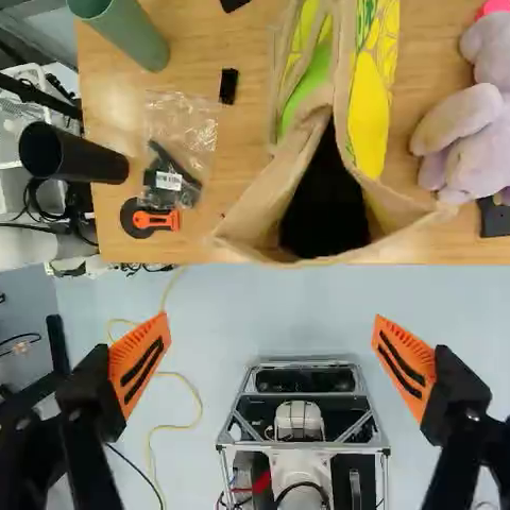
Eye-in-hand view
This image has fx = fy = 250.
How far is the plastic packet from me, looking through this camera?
About 0.507 m

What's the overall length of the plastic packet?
About 0.220 m

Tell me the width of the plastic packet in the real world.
About 0.145 m

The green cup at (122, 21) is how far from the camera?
About 0.367 m

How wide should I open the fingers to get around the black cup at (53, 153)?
About 0.075 m

